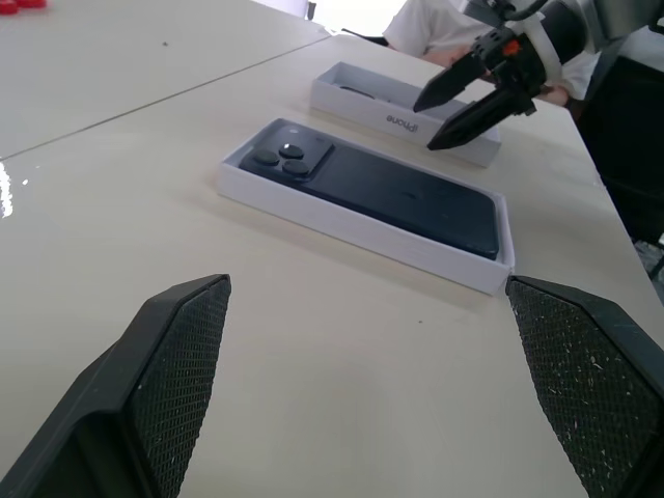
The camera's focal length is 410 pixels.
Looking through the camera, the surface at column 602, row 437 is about 7 centimeters away.
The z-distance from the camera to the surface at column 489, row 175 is 37 centimeters.
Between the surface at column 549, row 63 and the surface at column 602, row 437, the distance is 31 centimeters.
